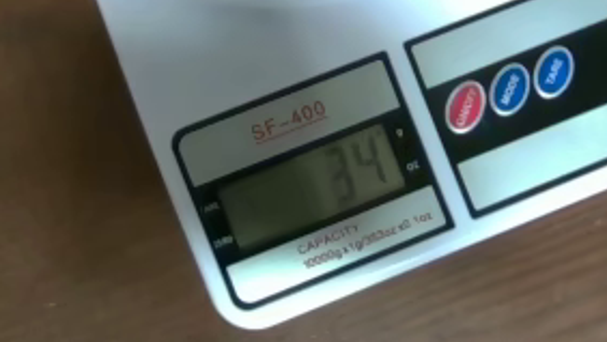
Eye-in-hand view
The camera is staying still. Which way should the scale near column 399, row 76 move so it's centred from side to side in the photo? Left.
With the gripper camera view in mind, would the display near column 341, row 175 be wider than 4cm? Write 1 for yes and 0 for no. 0
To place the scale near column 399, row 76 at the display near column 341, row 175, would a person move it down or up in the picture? Down.
